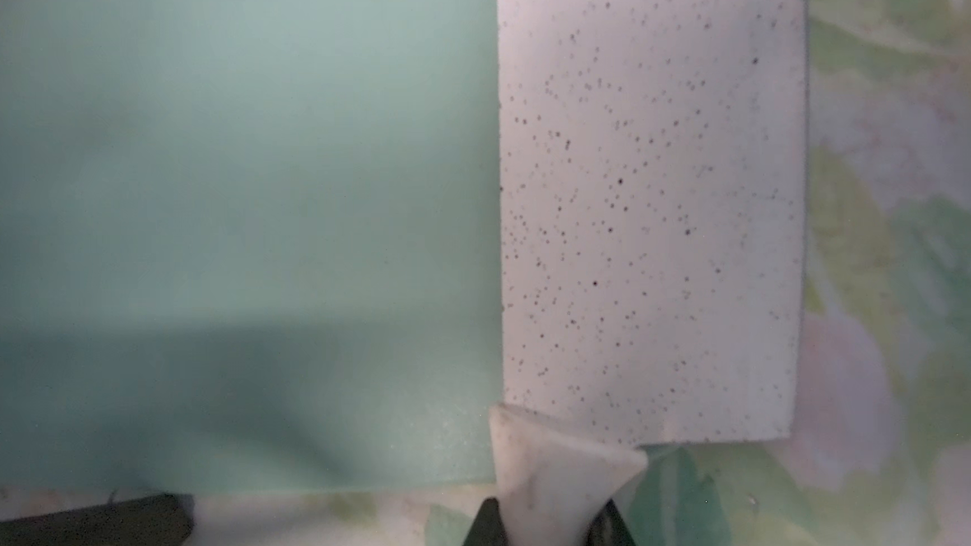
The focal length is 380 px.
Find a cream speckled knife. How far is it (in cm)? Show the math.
Position in the image: (651, 181)
Edge pixels: (501, 196), (803, 196)
Span in the image = 803 - 501 = 302 px
Actual span ≈ 6.8 cm
Depth = focal length * actual span / span in the image = 380 * 6.8 / 302 = 8.6 cm
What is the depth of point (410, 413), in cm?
10.2
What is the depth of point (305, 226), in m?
0.102
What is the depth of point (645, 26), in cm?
8.6
